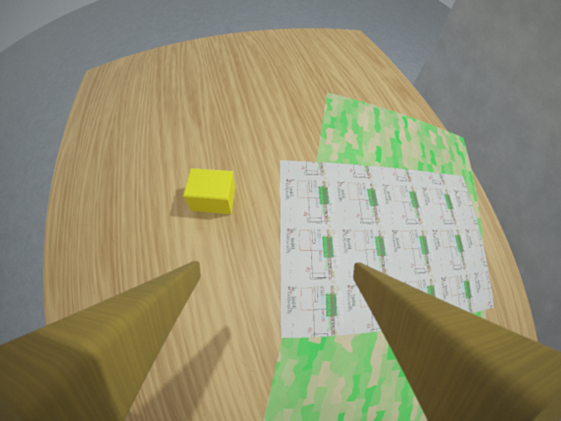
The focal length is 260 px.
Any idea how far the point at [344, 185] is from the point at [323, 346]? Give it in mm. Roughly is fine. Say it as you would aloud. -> one hundred ninety-two millimetres
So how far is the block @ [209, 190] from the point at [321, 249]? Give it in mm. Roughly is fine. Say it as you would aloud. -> one hundred thirty-four millimetres
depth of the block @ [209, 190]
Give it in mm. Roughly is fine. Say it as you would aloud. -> two hundred fifty-nine millimetres
